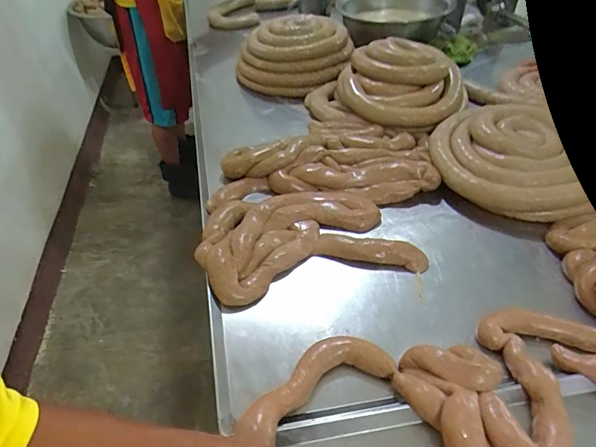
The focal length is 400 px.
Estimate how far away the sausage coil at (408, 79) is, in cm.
89.3
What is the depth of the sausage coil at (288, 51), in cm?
104.9
